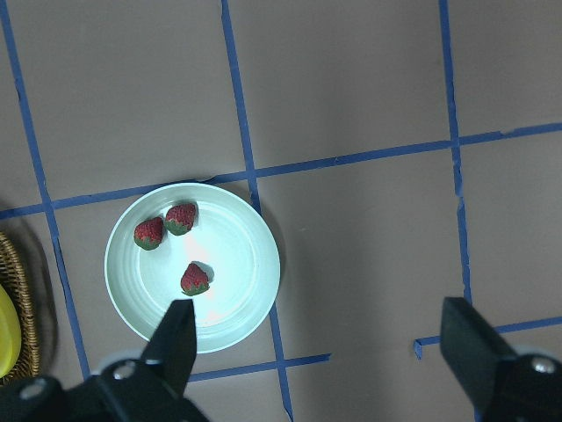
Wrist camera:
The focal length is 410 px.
<question>What's the range from the camera to the strawberry seen at (147, 236)?
[A] 452 millimeters
[B] 243 millimeters
[C] 130 millimeters</question>
<answer>A</answer>
<question>Side of the plate seen at (229, 241) with respect to the end effector: left or right?
[A] left
[B] right</question>
<answer>A</answer>
<question>Where is the strawberry seen at (147, 236) left-right relative to the gripper fingers, and how far?
[A] right by 173 millimeters
[B] left by 173 millimeters</question>
<answer>B</answer>
<question>What's the approach-axis offset to the plate seen at (229, 241) from the fingertips?
[A] 974 millimeters
[B] 553 millimeters
[C] 314 millimeters</question>
<answer>C</answer>
